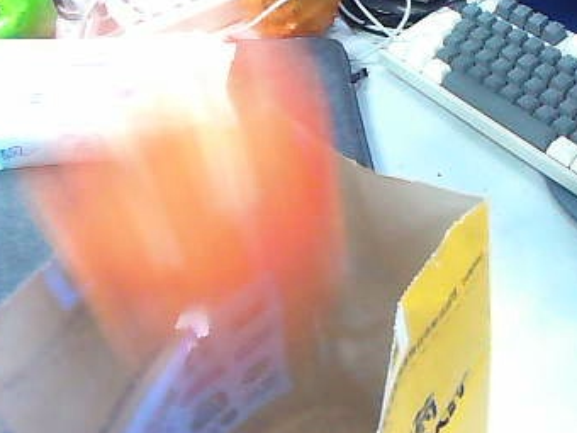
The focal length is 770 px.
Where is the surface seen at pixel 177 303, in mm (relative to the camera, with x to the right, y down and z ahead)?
(-40, 31, 294)

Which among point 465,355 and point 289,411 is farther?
point 289,411

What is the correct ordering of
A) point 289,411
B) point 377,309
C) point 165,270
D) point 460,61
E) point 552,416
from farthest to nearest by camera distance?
1. point 460,61
2. point 552,416
3. point 289,411
4. point 377,309
5. point 165,270

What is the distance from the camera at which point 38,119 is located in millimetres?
618

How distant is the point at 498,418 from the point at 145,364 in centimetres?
28.0

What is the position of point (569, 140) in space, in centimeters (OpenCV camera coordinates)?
(22.4, -6.0, 59.3)

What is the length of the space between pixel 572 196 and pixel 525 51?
147mm

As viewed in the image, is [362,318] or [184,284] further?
[362,318]

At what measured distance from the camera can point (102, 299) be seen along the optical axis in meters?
0.265

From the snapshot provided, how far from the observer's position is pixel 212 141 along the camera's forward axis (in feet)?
0.916

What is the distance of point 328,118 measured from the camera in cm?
65.6

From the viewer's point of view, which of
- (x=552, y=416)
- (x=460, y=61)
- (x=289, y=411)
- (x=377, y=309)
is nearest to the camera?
(x=377, y=309)

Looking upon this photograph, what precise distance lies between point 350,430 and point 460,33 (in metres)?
0.416

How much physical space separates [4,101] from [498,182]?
396 millimetres

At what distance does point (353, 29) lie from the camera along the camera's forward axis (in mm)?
763

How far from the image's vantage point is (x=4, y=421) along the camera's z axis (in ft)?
0.801

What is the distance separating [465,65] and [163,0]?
312 mm

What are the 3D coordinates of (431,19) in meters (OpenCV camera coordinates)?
(0.135, -0.187, 0.712)

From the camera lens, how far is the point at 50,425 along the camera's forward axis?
0.845ft

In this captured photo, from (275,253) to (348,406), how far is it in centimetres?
11.6

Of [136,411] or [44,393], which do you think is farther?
[136,411]

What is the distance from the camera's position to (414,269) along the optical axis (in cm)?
27.7

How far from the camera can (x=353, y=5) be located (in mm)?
761
